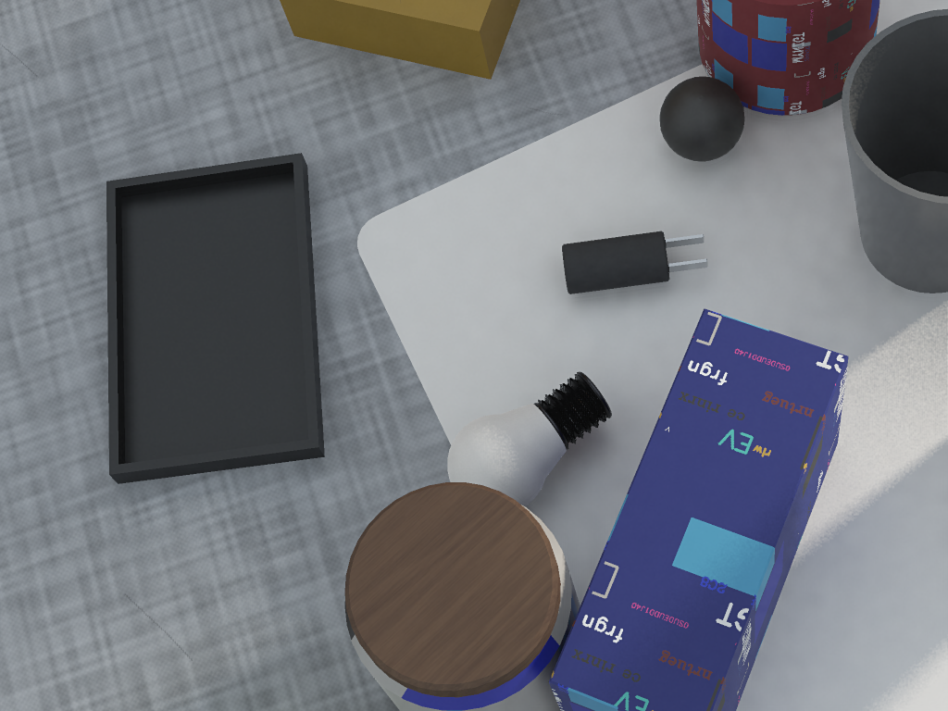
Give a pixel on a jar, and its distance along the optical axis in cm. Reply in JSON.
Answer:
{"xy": [460, 602], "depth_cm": 71.3}

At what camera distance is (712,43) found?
2.870ft

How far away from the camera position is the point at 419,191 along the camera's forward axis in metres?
0.91

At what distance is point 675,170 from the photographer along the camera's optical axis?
2.948 ft

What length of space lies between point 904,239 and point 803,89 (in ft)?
0.36

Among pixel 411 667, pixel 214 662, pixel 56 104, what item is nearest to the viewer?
pixel 411 667

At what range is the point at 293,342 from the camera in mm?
887

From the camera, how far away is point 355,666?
825 mm

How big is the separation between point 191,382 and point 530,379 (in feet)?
0.53

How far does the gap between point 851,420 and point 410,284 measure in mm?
215

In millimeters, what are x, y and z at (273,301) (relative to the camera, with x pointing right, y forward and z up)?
(-96, 897, 26)

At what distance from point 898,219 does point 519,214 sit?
7.67 inches

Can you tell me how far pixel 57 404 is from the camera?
0.90 m

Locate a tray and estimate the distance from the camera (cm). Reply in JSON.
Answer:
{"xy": [212, 320], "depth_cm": 89.7}

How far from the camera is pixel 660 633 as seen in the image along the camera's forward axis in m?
0.71

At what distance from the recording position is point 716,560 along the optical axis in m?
0.72

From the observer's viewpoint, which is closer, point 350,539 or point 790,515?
point 790,515

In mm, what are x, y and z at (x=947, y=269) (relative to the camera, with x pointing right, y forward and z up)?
(208, 825, 38)

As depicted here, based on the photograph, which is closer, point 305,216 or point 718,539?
point 718,539
